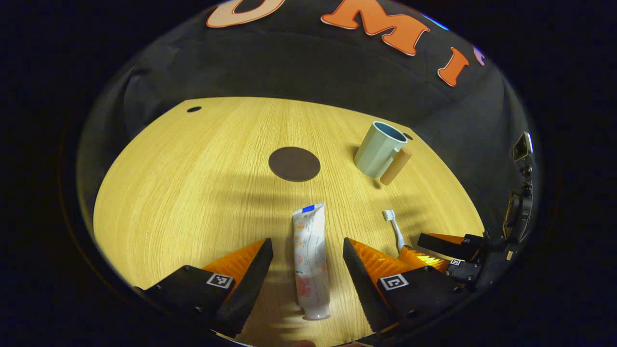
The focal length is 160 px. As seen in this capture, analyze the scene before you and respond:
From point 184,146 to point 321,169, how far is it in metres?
0.301

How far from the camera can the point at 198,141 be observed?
0.866 ft

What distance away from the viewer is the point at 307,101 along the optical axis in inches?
21.18

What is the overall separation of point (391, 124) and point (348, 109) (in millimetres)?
225

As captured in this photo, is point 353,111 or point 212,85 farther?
point 353,111

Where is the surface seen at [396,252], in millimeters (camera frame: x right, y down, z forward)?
(138, 133, 188)

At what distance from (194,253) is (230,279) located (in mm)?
118

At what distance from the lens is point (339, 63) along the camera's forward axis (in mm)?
393

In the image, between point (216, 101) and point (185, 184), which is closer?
point (185, 184)

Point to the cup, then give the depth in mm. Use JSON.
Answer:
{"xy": [380, 149], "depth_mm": 248}

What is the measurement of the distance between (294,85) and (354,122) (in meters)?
0.273

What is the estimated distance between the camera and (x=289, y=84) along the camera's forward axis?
46.9cm

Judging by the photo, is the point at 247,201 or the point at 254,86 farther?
the point at 254,86

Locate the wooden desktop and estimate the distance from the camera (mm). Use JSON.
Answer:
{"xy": [193, 183], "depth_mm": 198}

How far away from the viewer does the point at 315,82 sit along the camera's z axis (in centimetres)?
47.0

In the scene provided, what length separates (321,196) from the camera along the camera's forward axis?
0.780 ft

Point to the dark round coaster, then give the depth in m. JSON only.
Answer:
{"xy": [293, 164], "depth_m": 0.274}

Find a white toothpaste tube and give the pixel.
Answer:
[309, 258]

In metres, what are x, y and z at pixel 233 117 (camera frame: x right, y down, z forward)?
(-0.206, -0.187, 0.354)

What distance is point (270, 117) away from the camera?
388 mm

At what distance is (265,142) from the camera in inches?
11.98
